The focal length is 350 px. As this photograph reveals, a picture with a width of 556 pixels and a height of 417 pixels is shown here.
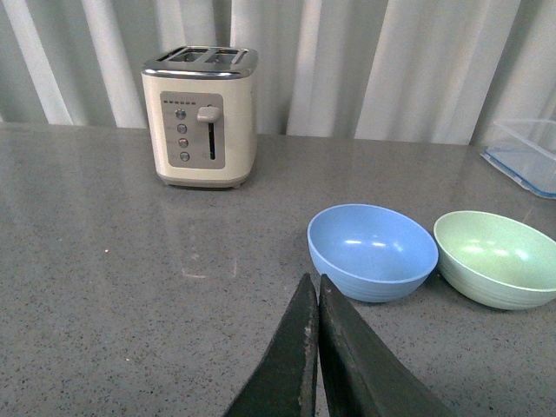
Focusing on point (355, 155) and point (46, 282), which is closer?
point (46, 282)

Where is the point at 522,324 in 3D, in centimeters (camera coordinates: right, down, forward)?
(24.0, 10.9, 33.6)

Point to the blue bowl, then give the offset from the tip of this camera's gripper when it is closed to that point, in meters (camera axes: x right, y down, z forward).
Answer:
[373, 251], offset (0.102, 0.023, 0.304)

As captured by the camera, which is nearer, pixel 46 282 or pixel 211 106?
pixel 46 282

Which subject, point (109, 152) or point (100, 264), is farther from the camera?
point (109, 152)

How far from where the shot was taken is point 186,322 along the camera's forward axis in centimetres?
32.1

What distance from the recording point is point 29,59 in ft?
2.25

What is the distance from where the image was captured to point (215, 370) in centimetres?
28.1

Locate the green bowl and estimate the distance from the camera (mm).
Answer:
(497, 257), 404 mm

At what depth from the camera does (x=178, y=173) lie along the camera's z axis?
50.8 cm

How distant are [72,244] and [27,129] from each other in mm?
514

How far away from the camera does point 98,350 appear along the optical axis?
29.2 cm

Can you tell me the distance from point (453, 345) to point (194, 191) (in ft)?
1.31

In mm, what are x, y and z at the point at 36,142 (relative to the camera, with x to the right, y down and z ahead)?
(-490, -144, 698)

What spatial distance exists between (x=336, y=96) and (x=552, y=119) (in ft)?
1.52

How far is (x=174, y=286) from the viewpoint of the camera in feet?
1.19

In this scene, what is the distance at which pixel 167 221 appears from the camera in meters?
0.47

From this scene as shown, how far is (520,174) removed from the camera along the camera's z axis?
0.62 meters

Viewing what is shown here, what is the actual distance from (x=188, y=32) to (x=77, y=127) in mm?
350
